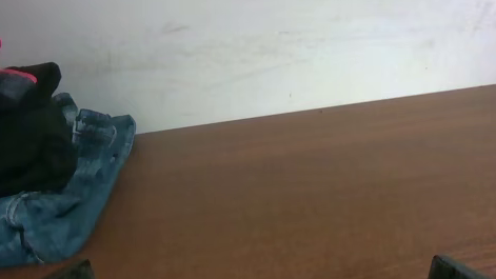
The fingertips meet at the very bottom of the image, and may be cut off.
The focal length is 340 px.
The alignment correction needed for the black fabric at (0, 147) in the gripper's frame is 27.1 cm left and 7.3 cm down.
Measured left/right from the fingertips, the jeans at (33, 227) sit 22.7 cm left.
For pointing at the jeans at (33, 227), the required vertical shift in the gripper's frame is down.
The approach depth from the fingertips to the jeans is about 19.6 cm.
